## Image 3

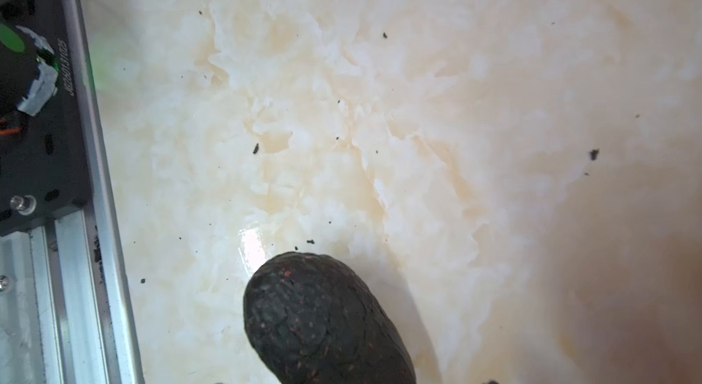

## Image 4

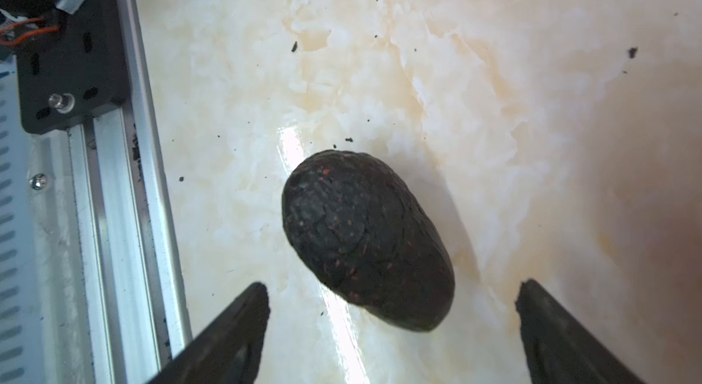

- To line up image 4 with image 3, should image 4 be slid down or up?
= down
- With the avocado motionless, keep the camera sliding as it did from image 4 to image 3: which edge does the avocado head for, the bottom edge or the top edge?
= the bottom edge
